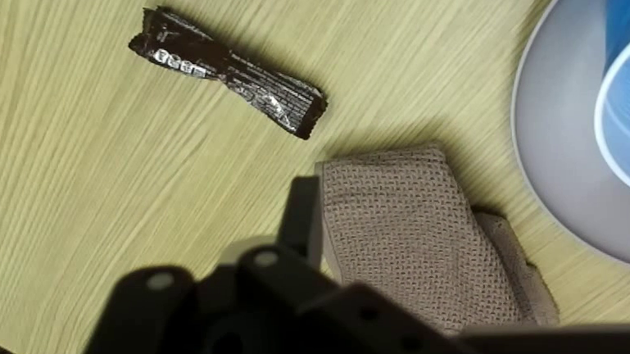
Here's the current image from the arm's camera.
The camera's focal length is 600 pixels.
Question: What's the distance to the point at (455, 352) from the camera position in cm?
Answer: 8.1 centimeters

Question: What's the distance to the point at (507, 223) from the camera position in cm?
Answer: 41.8 centimeters

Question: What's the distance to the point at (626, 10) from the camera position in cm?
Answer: 25.8 centimeters

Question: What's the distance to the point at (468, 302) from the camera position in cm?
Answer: 42.0 centimeters

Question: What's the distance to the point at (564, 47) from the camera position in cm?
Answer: 33.0 centimeters

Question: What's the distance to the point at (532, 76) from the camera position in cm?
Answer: 34.3 centimeters

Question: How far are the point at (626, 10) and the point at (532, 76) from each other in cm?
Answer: 8.7 centimeters

